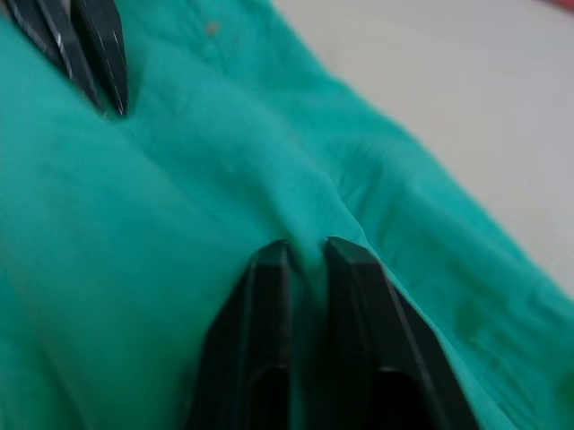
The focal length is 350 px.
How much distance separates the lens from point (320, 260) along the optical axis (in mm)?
89

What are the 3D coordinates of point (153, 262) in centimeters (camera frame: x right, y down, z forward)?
(-3.1, 1.1, 8.4)

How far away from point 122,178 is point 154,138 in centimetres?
2.1

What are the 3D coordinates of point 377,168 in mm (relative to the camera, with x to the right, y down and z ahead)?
(33, -16, 121)

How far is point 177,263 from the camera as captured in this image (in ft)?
0.276

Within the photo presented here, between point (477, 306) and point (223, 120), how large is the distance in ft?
0.317

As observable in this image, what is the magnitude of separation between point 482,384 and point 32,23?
18.2 cm

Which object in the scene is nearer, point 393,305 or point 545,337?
point 393,305

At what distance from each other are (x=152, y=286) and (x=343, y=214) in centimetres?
5.5

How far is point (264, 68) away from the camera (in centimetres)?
15.5

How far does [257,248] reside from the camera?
0.090m

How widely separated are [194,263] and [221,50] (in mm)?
108

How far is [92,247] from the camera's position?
3.29 inches

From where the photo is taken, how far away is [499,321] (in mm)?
92

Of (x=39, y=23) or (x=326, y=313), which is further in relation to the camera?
(x=39, y=23)

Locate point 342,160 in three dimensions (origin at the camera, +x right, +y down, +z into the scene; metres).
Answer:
(0.021, -0.019, 0.123)

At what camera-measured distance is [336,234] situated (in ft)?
0.317

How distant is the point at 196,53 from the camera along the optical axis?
0.148 meters

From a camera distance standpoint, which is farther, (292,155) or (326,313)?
(292,155)

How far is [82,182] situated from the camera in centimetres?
9.5

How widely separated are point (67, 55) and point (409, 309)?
0.139 m
